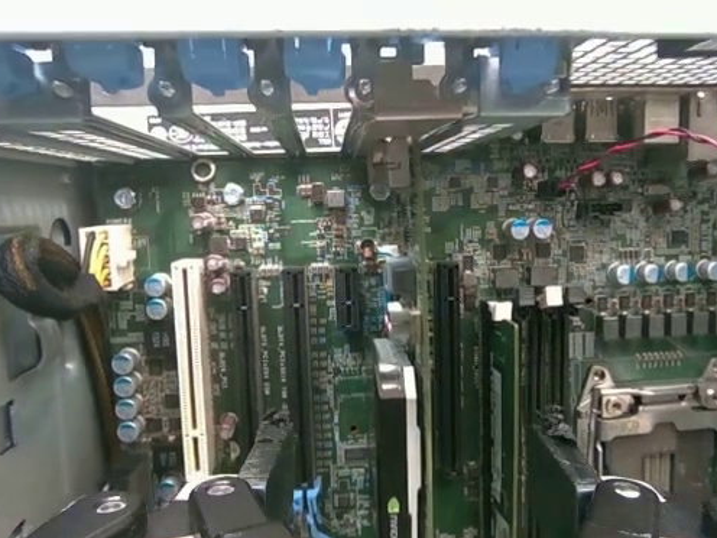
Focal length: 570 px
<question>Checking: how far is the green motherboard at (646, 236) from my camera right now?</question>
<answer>about 9.4 inches</answer>
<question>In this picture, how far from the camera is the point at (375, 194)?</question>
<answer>about 9.0 inches</answer>
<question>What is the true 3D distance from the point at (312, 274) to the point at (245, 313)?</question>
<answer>about 1.2 inches</answer>
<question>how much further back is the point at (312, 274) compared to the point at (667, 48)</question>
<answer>about 5.1 inches</answer>
